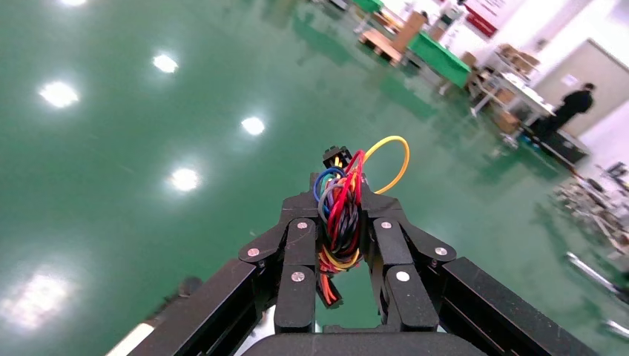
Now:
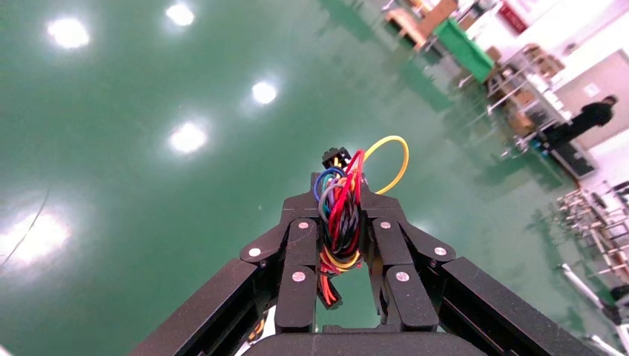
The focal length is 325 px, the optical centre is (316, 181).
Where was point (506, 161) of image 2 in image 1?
[499, 159]
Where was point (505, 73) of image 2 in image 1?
[483, 75]
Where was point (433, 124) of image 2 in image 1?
[421, 133]
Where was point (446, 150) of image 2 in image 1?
[435, 156]
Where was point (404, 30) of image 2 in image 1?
[379, 49]
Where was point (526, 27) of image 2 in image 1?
[495, 29]
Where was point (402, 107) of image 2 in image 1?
[386, 121]
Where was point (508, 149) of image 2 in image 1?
[498, 147]
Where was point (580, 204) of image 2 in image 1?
[578, 191]
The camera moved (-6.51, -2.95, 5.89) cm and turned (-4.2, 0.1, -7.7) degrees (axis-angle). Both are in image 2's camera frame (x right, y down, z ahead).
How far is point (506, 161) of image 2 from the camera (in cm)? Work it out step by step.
In image 1: (499, 159)
Lens distortion: small
Without the rotation = (499, 159) rotated by (4.2, -0.1, 7.7) degrees = (502, 160)
Disparity in x = 502 - 506 = -4 px, too small to triangulate
Depth ≈ 608.7 cm
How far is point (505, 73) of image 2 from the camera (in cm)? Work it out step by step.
In image 1: (483, 75)
Lens distortion: small
Without the rotation = (483, 75) rotated by (4.2, -0.1, 7.7) degrees = (501, 72)
Disparity in x = 501 - 505 = -4 px, too small to triangulate
Depth ≈ 840.1 cm
